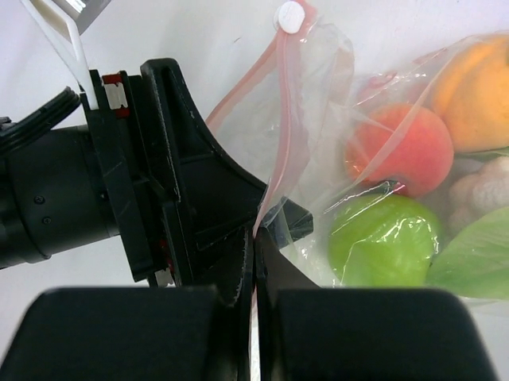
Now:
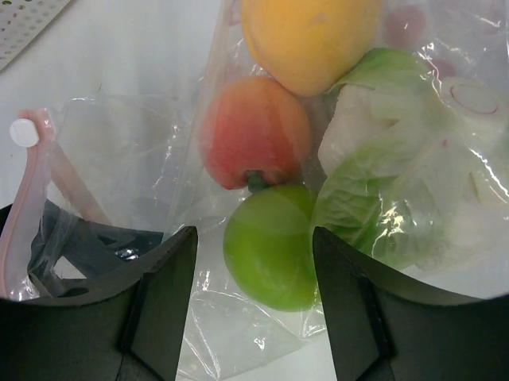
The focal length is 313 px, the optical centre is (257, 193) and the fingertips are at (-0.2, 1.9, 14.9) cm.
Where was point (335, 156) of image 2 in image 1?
[497, 202]
